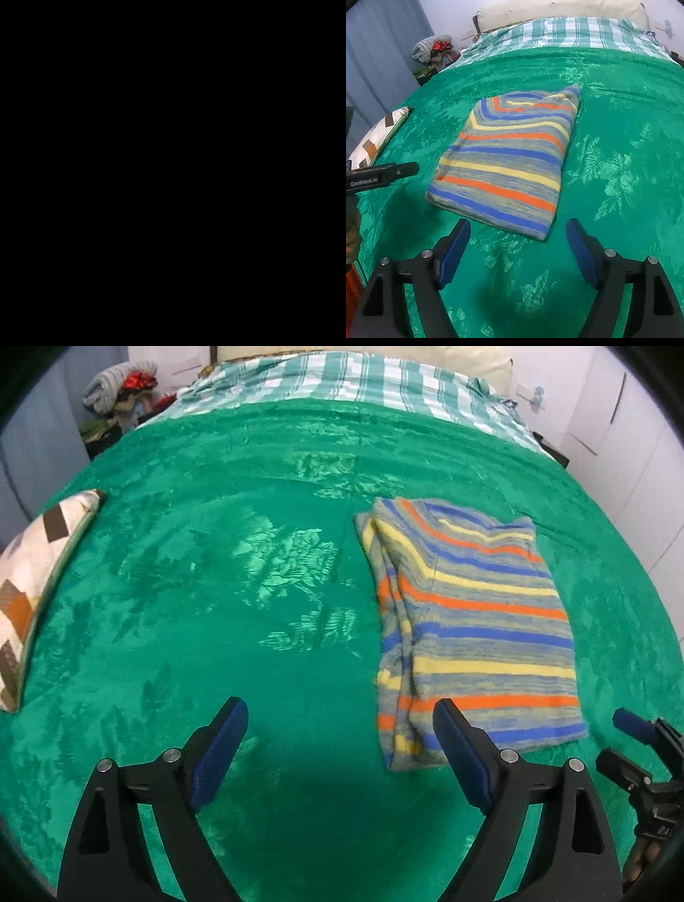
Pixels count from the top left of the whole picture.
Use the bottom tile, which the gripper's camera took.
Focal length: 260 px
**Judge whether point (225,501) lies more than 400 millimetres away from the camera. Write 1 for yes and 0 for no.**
0

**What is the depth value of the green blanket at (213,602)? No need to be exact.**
21 centimetres

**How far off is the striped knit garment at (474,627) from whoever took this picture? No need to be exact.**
21 centimetres

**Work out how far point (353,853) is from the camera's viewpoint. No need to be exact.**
12 centimetres

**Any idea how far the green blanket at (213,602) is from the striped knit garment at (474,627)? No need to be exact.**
23 centimetres

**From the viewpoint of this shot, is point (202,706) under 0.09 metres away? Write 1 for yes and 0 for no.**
0

